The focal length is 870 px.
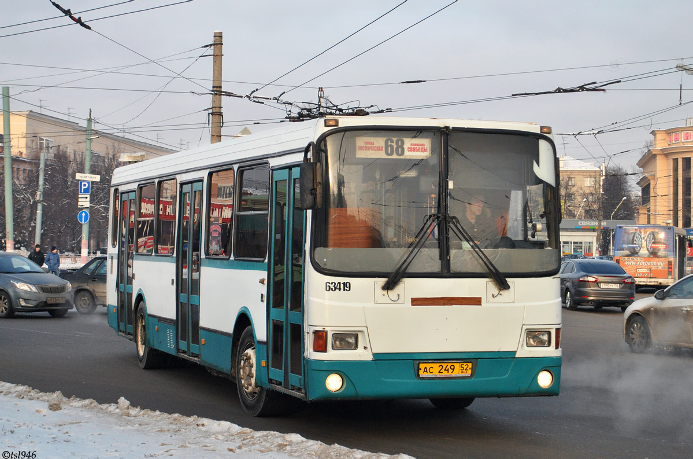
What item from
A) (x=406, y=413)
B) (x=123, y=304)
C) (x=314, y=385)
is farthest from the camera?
(x=123, y=304)

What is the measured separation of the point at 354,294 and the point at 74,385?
485cm

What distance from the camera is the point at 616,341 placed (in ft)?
54.6

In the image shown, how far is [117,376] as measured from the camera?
1133 cm

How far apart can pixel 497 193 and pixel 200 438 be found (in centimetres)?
316

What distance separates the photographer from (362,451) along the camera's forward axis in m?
6.30

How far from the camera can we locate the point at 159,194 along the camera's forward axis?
11.7 metres

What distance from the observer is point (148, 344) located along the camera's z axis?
11.9 meters

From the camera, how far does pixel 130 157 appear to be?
47.9 feet

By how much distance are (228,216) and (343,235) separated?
2481 millimetres

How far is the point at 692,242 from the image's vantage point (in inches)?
1943

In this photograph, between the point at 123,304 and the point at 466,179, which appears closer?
the point at 466,179

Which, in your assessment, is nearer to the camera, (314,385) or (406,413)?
(314,385)

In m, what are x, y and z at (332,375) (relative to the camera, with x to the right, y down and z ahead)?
(-0.12, 1.17, 6.99)

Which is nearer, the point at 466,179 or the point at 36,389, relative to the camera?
the point at 466,179

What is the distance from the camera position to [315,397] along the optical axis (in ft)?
23.0

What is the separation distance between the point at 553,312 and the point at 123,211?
7.94 metres

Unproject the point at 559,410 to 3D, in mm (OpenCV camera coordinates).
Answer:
(2194, 1860, 9008)

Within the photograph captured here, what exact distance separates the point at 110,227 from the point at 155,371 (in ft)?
10.1

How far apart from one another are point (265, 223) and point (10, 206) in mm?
25391

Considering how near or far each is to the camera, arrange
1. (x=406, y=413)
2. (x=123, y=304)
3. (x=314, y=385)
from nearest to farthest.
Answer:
1. (x=314, y=385)
2. (x=406, y=413)
3. (x=123, y=304)

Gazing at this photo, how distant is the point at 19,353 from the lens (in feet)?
44.9

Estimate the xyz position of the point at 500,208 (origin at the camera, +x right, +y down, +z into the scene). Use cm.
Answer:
(131, -18, 743)
